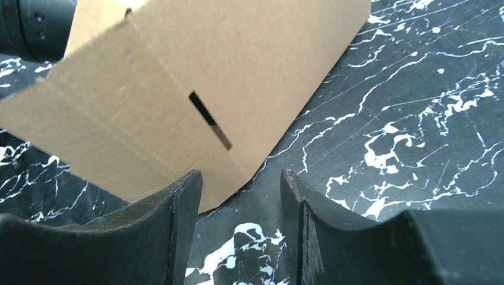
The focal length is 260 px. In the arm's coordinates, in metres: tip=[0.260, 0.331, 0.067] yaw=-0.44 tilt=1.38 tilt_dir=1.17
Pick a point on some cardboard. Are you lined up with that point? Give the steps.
Cardboard: pixel (243, 53)
Going straight down, the gripper lands at: (253, 201)
Gap right in the picture ≈ 0.011 m (measured in the arm's xy plane; from this camera angle, the point appears left of the landing spot)
Gap up in the picture ≈ 0.054 m
Picture right, in the arm's axes = (cos(yaw), sin(yaw)) = (cos(-0.44), sin(-0.44)) = (0.905, -0.426)
Picture up, in the arm's axes = (-sin(yaw), cos(yaw)) = (0.426, 0.905)
Move = gap right × picture right + gap up × picture up = 0.011 × (0.905, -0.426) + 0.054 × (0.426, 0.905) = (0.033, 0.044) m
Goal = tip + move = (0.260, 0.331) + (0.033, 0.044) = (0.293, 0.375) m
Distance to move = √(0.033² + 0.044²) = 0.055 m
Lined up (within 0.02 m)? 0.055 ≥ 0.02, so no
